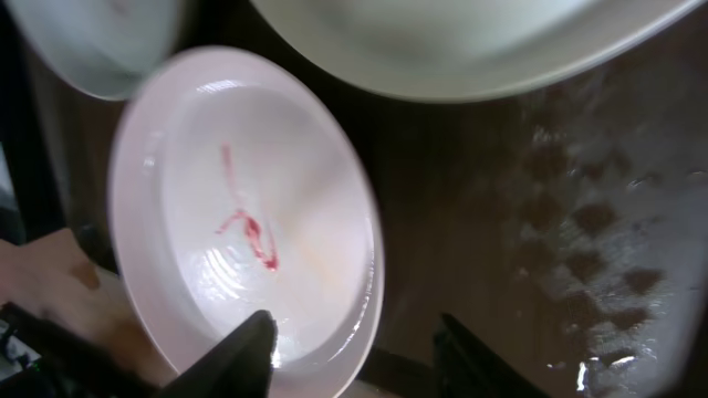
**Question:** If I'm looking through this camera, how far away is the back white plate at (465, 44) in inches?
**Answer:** 5.1 inches.

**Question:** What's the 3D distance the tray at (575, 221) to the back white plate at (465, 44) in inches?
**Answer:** 2.9 inches.

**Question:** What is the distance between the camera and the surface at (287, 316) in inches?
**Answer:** 7.9 inches.

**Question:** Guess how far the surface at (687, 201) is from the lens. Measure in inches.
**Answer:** 4.3 inches.

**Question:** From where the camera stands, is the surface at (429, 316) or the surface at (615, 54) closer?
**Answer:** The surface at (615, 54).

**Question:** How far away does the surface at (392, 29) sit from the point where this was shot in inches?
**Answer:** 5.6 inches.

